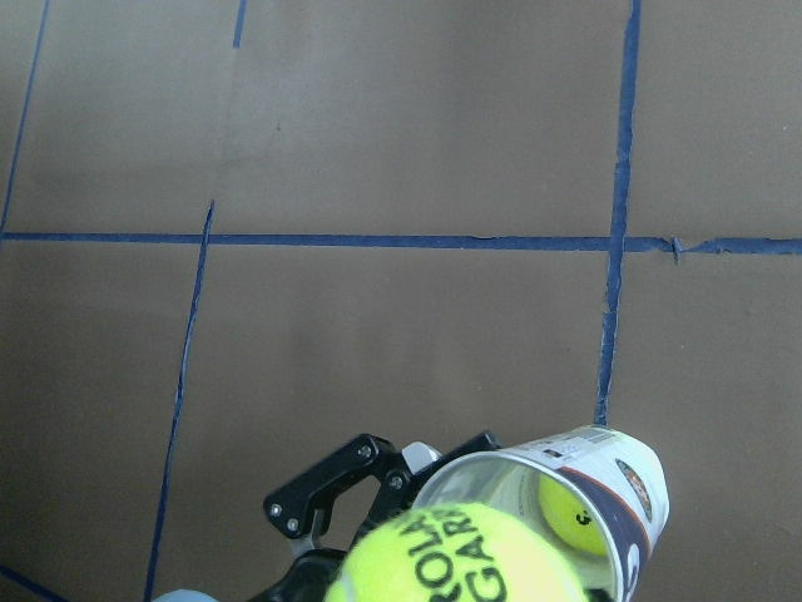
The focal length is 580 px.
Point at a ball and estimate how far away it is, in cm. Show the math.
Location: (460, 552)
Endpoints: (350, 552), (558, 552)
Size in pixels = 558 - 350 = 208 px
Real size: about 4.8 cm
Distance = focal length * real size / size in pixels = 580 * 4.8 / 208 = 13.4 cm
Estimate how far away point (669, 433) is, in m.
0.363
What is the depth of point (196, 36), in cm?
65.1
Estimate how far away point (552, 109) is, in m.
0.433
